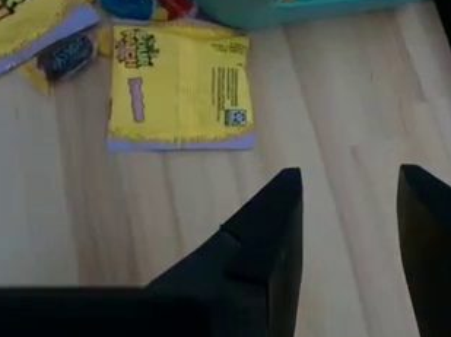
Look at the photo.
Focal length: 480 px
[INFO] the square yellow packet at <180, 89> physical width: 7 cm.
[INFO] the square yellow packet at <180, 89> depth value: 27 cm.
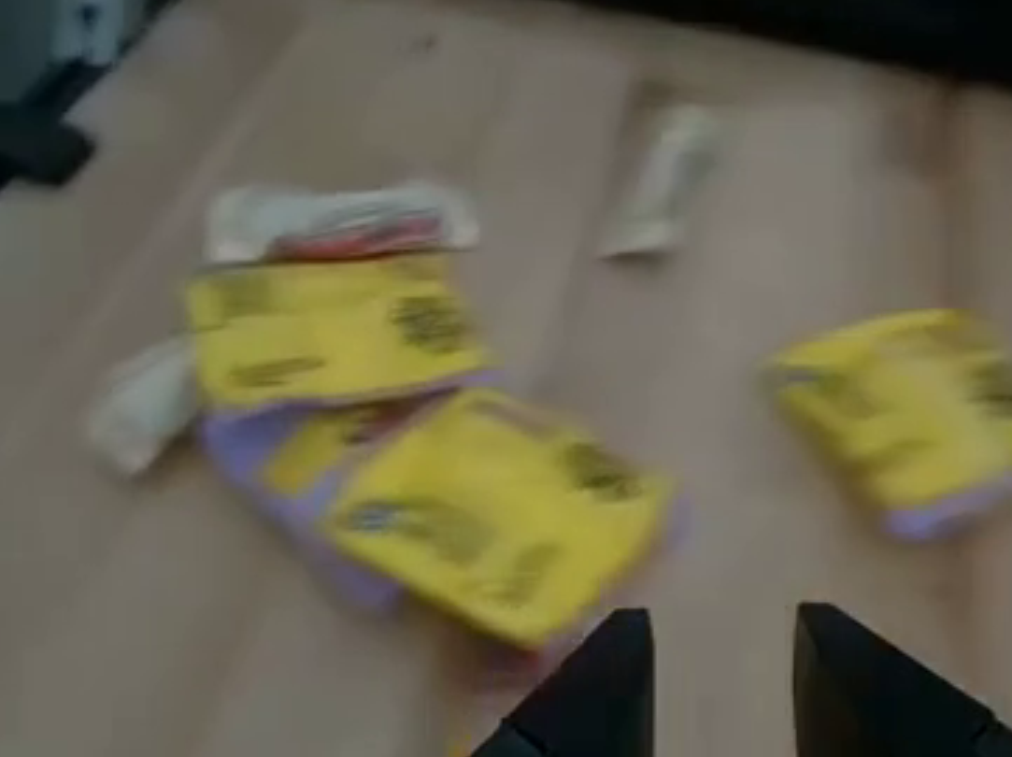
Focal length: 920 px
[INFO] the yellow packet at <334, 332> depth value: 26 cm.
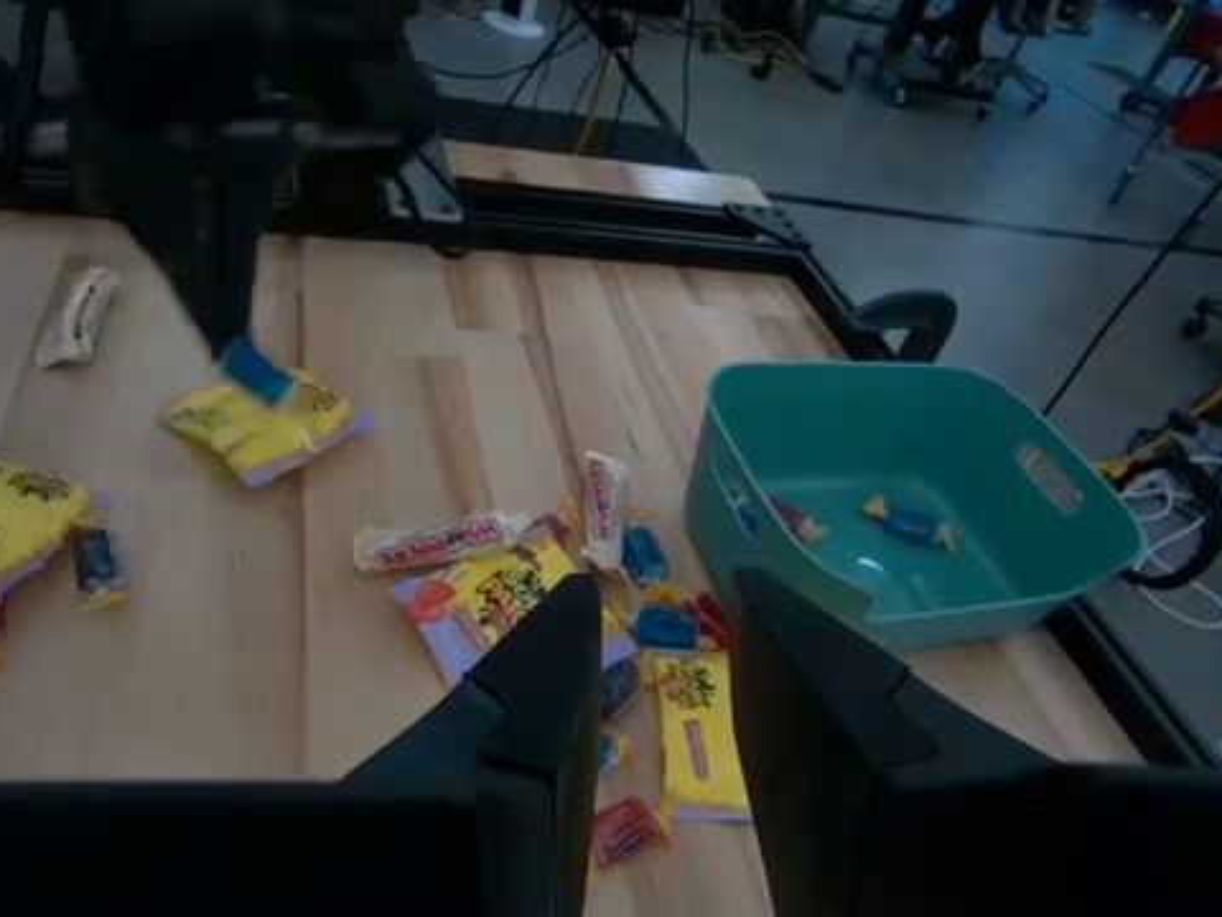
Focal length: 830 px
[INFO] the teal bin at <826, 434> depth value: 48 cm.
